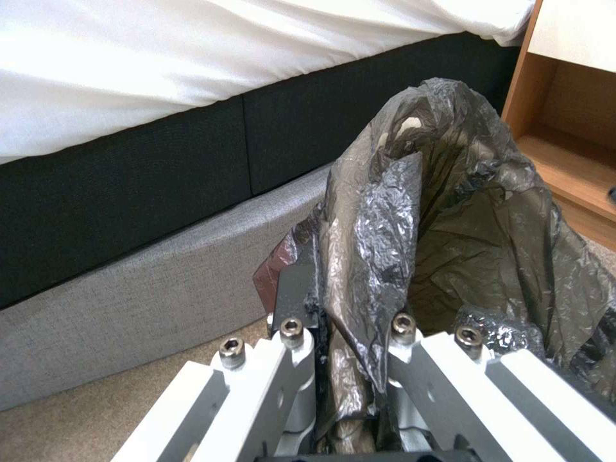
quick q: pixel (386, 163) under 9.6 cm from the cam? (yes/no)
No.
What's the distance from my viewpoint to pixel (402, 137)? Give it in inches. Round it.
That's 6 in.
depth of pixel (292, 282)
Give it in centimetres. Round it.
It's about 12 cm away.
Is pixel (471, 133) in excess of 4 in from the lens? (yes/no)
Yes.
